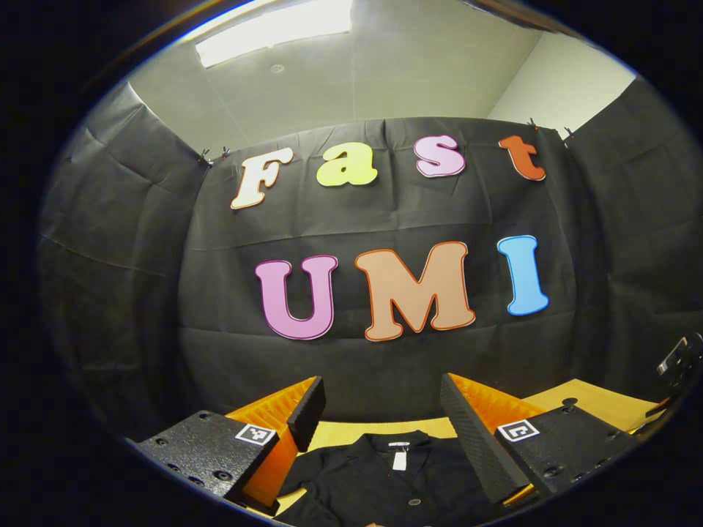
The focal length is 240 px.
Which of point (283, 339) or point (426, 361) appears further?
point (283, 339)

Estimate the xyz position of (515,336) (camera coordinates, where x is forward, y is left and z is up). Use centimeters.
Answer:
(57.2, -51.8, -27.0)

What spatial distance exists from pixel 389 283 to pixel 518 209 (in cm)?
55.2

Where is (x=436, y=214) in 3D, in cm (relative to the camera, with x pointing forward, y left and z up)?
(68.4, -26.7, 18.0)

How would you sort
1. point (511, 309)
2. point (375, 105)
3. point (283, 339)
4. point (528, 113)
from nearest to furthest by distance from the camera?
point (511, 309)
point (283, 339)
point (528, 113)
point (375, 105)

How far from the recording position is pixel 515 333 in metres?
0.57

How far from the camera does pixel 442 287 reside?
2.087 feet

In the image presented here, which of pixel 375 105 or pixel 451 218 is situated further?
pixel 375 105

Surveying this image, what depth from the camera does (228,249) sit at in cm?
82.6

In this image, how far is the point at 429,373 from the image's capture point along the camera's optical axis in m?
0.60

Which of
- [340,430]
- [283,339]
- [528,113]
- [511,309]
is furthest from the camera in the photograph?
[528,113]

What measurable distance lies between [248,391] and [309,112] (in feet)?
8.04

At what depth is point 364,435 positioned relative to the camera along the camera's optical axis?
441 millimetres

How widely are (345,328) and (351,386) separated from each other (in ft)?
0.72

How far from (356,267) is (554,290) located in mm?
695

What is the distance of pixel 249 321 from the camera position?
748 mm

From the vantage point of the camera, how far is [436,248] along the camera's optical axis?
0.66 metres

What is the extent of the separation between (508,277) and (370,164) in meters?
0.66

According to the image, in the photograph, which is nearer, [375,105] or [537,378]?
[537,378]

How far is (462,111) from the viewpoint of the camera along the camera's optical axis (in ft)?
5.71

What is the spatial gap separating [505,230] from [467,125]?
573 mm

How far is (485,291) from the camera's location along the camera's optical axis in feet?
2.04

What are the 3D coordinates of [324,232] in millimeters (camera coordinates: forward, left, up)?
(738, 87, 113)
